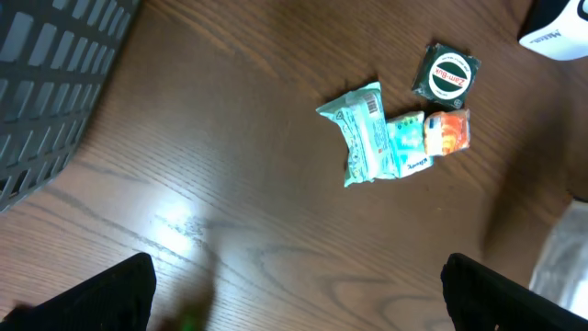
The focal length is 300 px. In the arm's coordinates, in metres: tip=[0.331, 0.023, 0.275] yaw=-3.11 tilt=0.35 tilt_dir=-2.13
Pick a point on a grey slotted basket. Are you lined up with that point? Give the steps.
Grey slotted basket: at (46, 74)
Where the gripper would land: (250, 155)
Gap right in the picture ≈ -0.143 m
Gap up in the picture ≈ 0.077 m
Picture right, in the arm's axes = (cos(yaw), sin(yaw)) = (cos(-3.11), sin(-3.11)) = (-1.000, -0.032)
Picture up, in the arm's axes = (-sin(yaw), cos(yaw)) = (0.032, -1.000)
Move = gap right · picture right + gap up · picture up = -0.143 · (-1.000, -0.032) + 0.077 · (0.032, -1.000) = (0.145, -0.072) m
Target = tip + move = (0.331, 0.023) + (0.145, -0.072) = (0.476, -0.049) m
Length of the move = √(0.145² + (-0.072)²) = 0.162 m
Lined up (within 0.02 m)? 0.162 ≥ 0.02, so no
